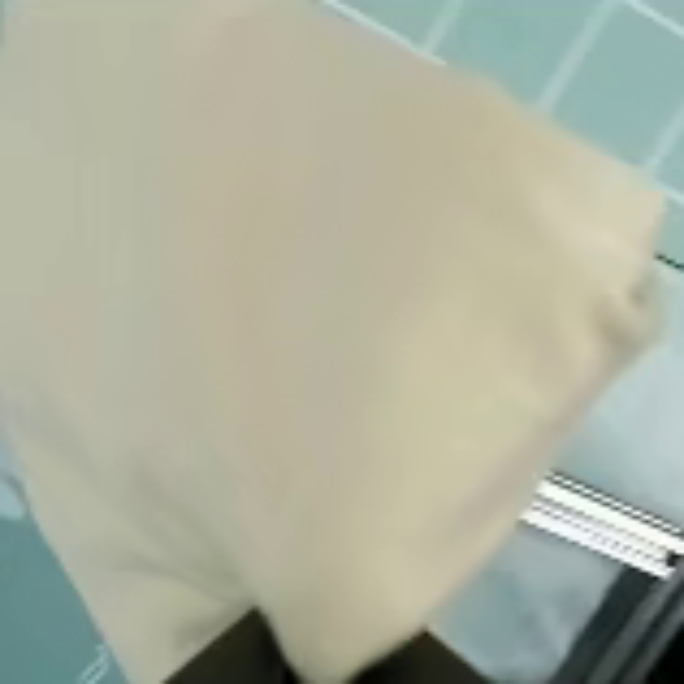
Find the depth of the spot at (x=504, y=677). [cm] Approx. 51.1 centimeters
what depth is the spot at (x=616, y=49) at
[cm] Approx. 43.2 centimeters
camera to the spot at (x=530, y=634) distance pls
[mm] Approx. 507 millimeters
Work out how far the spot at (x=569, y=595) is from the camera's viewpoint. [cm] Approx. 50.4 centimeters
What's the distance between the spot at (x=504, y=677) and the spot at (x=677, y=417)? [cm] Approx. 16.2 centimeters
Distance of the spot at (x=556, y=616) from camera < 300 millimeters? No
